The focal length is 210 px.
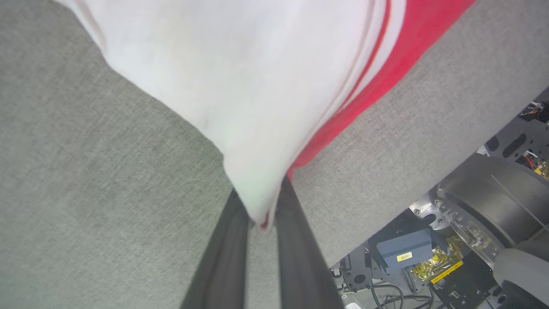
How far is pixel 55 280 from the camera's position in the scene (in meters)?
0.14

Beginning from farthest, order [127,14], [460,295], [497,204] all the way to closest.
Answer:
[460,295], [497,204], [127,14]

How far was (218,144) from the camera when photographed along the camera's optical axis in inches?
4.39

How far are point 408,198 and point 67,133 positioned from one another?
21.1 cm

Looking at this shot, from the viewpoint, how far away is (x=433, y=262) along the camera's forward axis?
433 millimetres

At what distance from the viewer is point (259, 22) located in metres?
0.09

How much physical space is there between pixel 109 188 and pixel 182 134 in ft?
0.18

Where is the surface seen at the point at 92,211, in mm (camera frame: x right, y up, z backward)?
(-108, -38, -122)

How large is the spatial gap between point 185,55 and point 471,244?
489 mm

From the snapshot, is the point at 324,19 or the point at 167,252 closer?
the point at 324,19

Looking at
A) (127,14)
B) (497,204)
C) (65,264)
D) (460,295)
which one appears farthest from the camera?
(460,295)

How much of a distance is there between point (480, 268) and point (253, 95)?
2.063 ft

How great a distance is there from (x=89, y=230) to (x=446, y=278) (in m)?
0.69

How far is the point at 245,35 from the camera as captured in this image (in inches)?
3.74

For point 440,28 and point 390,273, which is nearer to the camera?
point 440,28

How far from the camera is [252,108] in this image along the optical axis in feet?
0.34

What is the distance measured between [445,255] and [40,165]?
0.63 meters

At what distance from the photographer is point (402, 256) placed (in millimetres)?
418

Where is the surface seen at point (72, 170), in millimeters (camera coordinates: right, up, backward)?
(-112, -12, -113)

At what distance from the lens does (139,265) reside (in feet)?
0.45

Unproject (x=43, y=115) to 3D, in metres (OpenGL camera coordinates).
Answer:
(-0.119, 0.017, -0.103)

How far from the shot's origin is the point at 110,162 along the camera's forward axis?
113 mm

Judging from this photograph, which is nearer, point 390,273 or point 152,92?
point 152,92
